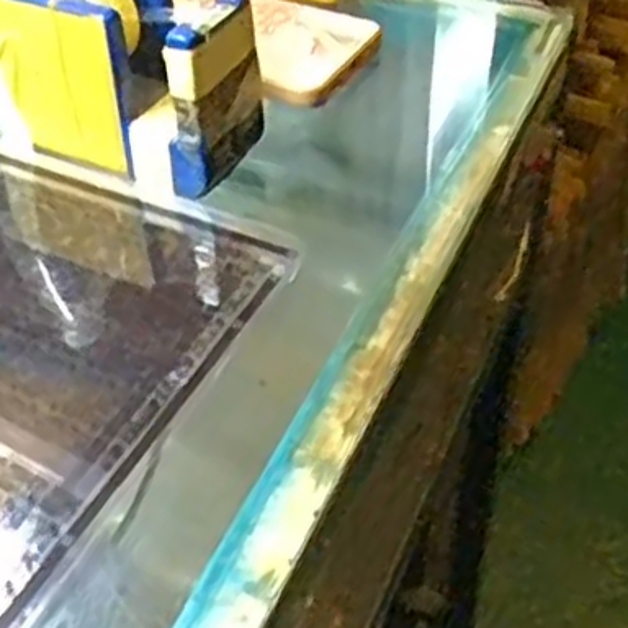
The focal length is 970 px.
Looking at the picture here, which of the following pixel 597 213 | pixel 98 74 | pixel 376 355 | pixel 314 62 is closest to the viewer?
pixel 376 355

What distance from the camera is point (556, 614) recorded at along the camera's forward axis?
111.8 centimetres

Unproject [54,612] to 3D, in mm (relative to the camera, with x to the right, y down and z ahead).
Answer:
(-74, 85, 279)

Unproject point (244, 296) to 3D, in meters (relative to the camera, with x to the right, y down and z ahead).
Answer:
(-0.026, -0.007, 0.362)

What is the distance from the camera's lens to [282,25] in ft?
1.61

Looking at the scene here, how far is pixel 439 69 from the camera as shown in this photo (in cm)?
59.0

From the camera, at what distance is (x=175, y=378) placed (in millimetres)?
336

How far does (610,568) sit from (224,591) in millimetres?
952

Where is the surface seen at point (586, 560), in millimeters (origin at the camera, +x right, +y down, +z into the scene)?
(305, 275, 1149)

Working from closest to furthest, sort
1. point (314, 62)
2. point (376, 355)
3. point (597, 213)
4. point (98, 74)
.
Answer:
point (376, 355) < point (98, 74) < point (314, 62) < point (597, 213)

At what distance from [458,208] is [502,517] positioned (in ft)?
2.64

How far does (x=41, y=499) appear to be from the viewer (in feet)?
1.00

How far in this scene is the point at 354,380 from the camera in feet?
1.14

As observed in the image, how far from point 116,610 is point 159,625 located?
0.01 m

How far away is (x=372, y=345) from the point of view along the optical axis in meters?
0.36

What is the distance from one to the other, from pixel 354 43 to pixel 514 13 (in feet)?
0.34

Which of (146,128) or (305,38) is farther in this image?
(305,38)

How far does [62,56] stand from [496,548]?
2.942 ft

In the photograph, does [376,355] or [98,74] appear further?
[98,74]

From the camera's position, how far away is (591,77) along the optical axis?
944 mm

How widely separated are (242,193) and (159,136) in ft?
0.86

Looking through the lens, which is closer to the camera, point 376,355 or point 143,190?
point 376,355

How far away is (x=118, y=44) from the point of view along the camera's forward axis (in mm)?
382
